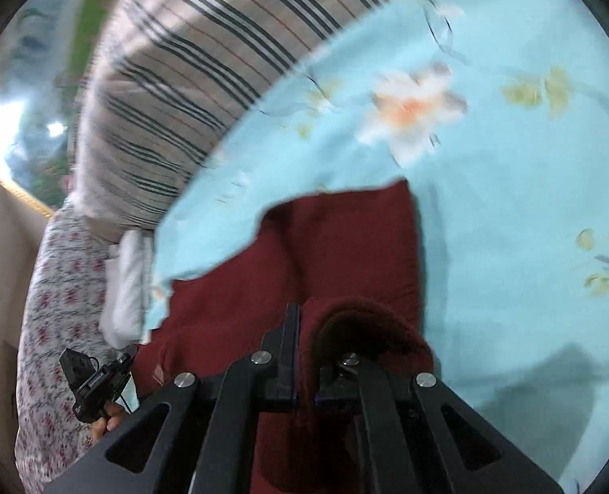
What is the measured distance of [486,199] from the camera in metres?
0.10

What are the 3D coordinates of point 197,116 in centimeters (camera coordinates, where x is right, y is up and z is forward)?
(-17.8, 21.9, 34.2)

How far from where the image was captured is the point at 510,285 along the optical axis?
82mm

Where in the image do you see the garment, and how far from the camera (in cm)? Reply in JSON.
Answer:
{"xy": [338, 246], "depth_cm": 16.6}

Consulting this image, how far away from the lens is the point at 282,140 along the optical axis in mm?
287

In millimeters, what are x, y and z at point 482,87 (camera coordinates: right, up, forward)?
(129, 115, 114)

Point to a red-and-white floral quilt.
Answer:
(52,303)

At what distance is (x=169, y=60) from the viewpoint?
0.828 feet

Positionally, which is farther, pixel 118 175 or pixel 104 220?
pixel 104 220

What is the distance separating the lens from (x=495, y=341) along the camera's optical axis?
0.08m

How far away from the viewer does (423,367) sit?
3.81 inches

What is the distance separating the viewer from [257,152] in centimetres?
31.8

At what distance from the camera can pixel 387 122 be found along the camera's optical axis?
0.581ft

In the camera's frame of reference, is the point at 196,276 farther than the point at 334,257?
Yes

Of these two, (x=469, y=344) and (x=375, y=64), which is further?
(x=375, y=64)

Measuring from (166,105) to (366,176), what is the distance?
1.173 ft

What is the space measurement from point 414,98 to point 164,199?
0.55 meters

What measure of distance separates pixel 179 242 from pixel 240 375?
461mm

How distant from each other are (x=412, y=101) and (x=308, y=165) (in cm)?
12.3
